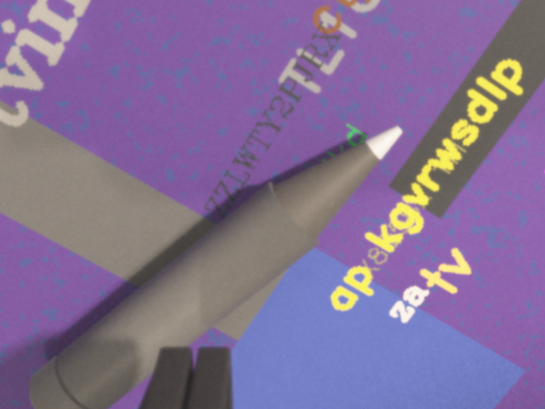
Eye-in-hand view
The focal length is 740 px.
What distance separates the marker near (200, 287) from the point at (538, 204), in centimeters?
About 8.2 centimeters.

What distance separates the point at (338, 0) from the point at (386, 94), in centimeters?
About 2.3 centimeters.

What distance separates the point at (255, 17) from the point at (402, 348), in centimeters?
About 8.9 centimeters.

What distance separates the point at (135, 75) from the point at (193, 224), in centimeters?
About 3.7 centimeters.

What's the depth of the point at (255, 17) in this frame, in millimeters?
Estimated at 160 millimeters.

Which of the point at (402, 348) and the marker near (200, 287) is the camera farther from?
The point at (402, 348) sits farther back.

